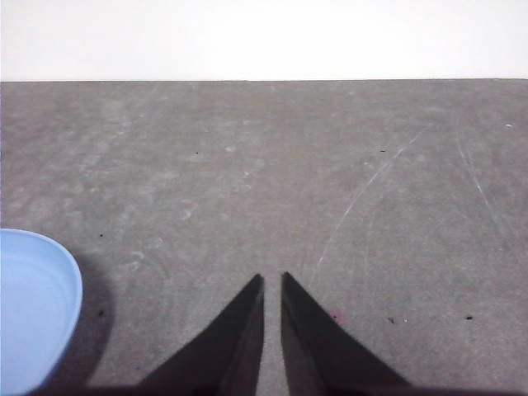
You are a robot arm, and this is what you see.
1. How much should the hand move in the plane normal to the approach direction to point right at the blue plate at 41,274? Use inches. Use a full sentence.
It's 6.5 inches to the left and 3.0 inches down in the gripper's frame.
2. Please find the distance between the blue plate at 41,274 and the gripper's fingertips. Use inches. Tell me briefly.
About 8.8 inches from the blue plate at 41,274.
